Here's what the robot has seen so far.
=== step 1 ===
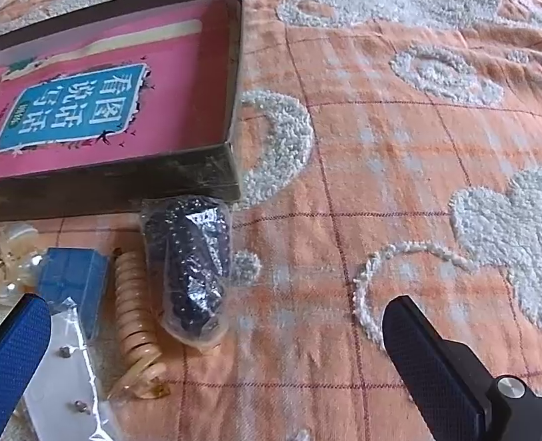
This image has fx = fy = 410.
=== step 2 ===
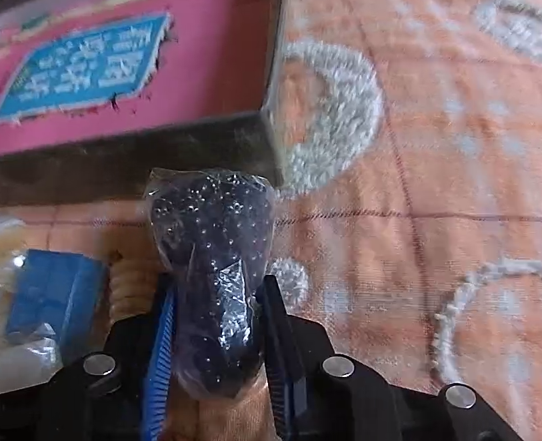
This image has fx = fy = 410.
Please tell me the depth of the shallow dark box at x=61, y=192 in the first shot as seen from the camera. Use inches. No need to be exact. 8
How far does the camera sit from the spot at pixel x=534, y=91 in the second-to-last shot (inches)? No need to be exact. 9
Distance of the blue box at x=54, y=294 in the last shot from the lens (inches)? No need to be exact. 5
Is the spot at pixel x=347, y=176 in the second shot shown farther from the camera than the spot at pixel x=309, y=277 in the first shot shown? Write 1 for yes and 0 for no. 0
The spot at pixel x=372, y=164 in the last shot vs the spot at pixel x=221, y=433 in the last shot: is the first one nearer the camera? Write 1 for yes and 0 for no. 0
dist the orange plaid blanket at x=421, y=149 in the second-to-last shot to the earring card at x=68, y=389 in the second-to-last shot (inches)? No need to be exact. 8
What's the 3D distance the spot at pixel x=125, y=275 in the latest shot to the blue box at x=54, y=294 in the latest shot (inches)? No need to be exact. 1
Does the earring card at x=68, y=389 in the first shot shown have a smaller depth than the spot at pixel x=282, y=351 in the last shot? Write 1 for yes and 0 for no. 0
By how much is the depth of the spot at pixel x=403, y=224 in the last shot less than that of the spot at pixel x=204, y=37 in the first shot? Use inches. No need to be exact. 7
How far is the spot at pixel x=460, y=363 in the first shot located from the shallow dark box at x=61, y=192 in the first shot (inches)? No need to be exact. 8
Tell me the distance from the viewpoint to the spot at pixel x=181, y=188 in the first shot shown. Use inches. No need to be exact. 8
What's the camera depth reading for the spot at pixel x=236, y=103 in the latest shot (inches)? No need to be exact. 7
